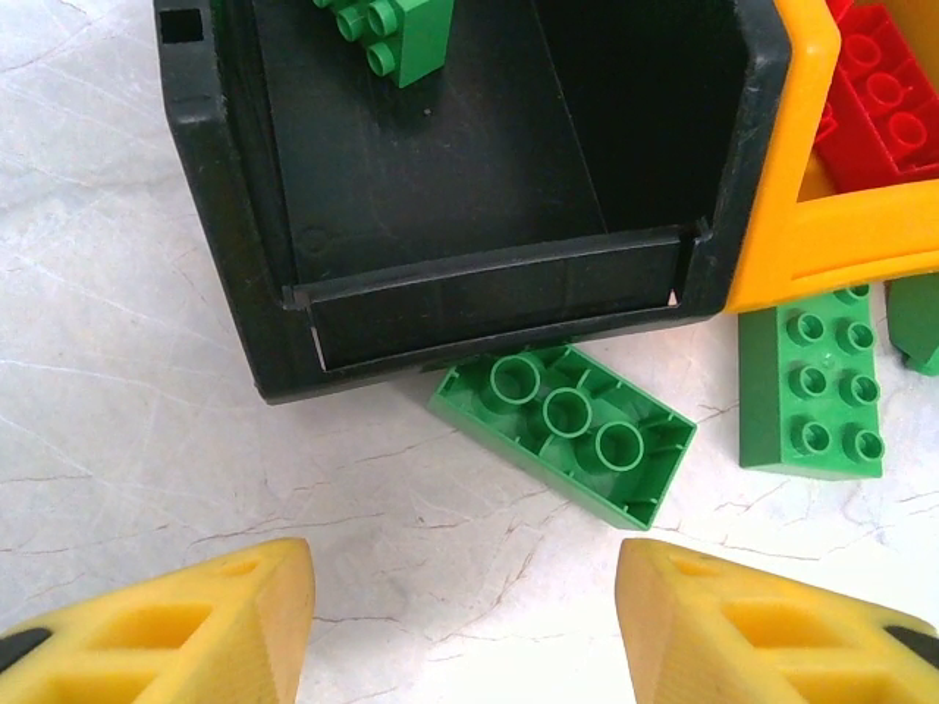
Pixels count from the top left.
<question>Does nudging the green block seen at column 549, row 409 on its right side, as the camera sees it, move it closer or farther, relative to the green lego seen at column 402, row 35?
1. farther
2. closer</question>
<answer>2.</answer>
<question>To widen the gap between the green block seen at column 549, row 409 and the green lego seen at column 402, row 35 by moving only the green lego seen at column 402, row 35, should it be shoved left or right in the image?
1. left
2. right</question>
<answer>1.</answer>
